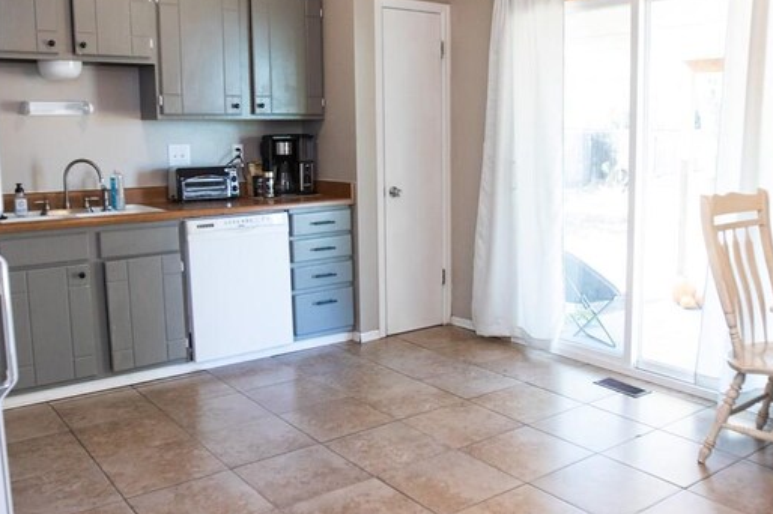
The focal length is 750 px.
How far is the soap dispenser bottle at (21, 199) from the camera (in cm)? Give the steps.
Edges: (21, 183), (21, 216)
Physical size ≈ 18.1 cm
Size in the image = 216 − 183 = 33 px
Depth = focal length × physical size / size in the image = 750 × 18.1 / 33 = 411.4 cm
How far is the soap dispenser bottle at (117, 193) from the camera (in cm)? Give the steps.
Edges: (115, 171), (118, 211)
Physical size ≈ 23.4 cm
Size in the image = √((118 − 115)² + (211 − 171)²) = 40 px
Depth = focal length × physical size / size in the image = 750 × 23.4 / 40 = 438.8 cm
